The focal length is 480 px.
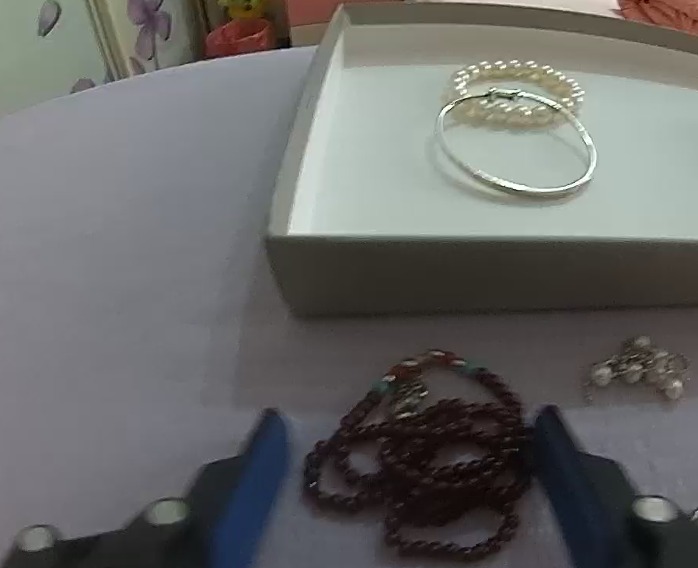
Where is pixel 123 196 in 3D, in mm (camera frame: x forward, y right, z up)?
(208, -108, 42)

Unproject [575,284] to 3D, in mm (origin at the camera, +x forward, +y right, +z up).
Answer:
(127, 65, 0)

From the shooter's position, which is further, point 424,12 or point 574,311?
point 424,12

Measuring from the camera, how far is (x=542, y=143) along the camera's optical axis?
19.6cm

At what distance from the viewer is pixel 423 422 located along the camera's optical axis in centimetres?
11.9

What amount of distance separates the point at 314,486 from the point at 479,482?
0.136 ft

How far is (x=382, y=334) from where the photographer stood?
0.143 m

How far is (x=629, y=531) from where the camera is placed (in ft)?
0.206

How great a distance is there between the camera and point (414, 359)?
0.134 meters

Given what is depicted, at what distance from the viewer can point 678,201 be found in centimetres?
16.6

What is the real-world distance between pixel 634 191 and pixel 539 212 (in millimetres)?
50

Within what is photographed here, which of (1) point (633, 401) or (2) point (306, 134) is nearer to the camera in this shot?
(1) point (633, 401)

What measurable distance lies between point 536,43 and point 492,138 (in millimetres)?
109

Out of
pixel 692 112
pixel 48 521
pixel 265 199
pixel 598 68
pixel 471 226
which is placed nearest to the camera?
pixel 48 521

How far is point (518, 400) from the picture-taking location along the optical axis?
121 mm

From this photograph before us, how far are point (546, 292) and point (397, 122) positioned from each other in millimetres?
121

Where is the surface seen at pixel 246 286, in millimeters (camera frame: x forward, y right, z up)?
(162, -35, -1)

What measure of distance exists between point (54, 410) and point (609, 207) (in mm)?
219

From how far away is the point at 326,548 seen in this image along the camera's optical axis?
0.104 metres

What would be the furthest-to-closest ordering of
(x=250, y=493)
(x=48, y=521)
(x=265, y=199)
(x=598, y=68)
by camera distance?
(x=598, y=68), (x=265, y=199), (x=48, y=521), (x=250, y=493)

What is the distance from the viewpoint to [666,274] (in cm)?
12.0

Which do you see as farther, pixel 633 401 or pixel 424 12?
pixel 424 12

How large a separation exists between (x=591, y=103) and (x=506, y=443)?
0.197 metres
